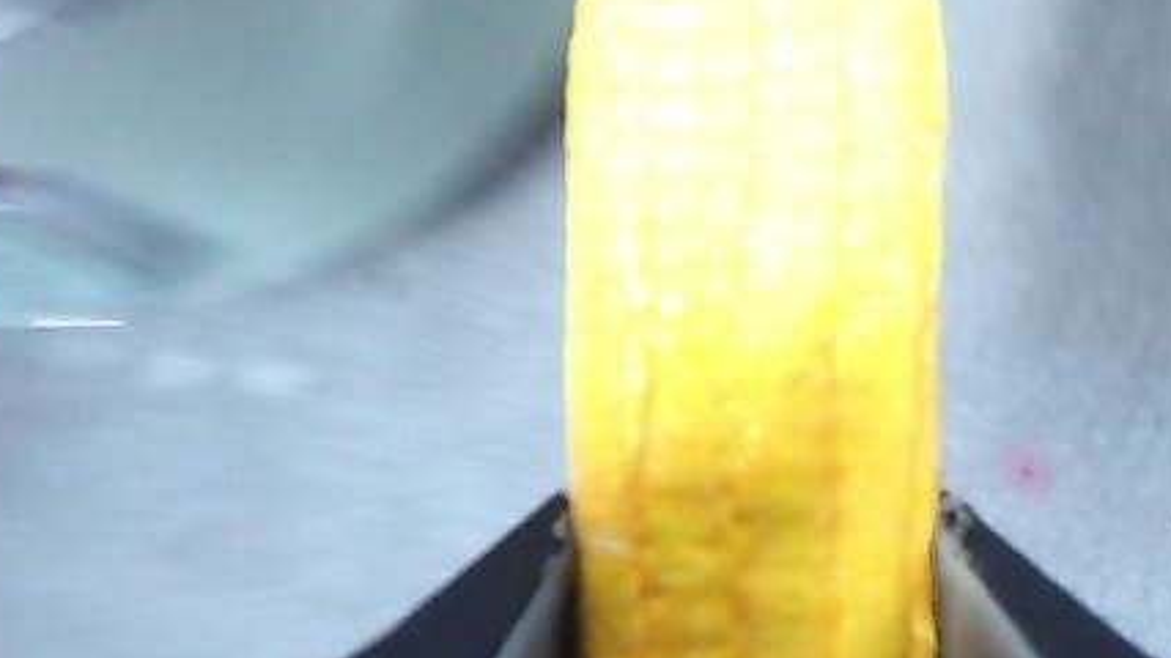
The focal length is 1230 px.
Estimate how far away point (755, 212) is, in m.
0.109
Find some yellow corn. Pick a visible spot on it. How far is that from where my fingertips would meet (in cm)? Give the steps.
Where the fingertips would meet: at (780, 582), depth ≈ 12.3 cm
Yellow corn: at (758, 42), depth ≈ 11.1 cm
Forward = object depth - fingertip depth = 11.1 - 12.3 = -1.2 cm
Right of the fingertips ≈ -0.2 cm
Down from the fingertips ≈ -5.2 cm
Distance = √(forward² + right² + down²) = √((-1.2)² + (-0.2)² + (-5.2)²) = 5.3 cm
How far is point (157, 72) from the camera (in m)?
0.187
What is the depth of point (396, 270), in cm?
30.1
